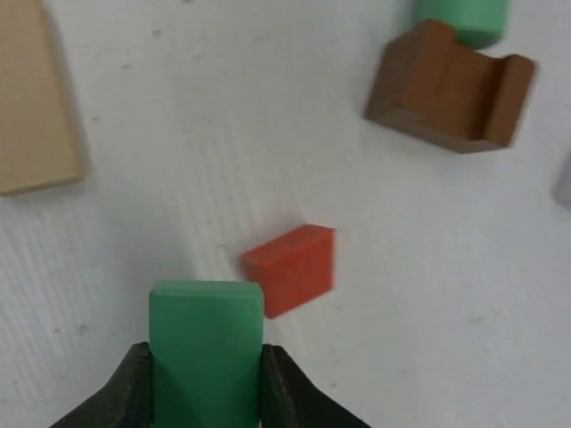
Q: If an object sitting exactly at the photo's centre swapped places with the notched brown block at pixel [454, 96], which way would the notched brown block at pixel [454, 96] move, right or left?
[A] right
[B] left
A: [B]
Q: If the notched brown block at pixel [454, 96] were slid sideways to the farther side edge of the photo, which edge would it reach, right or left?
[A] right
[B] left
A: [B]
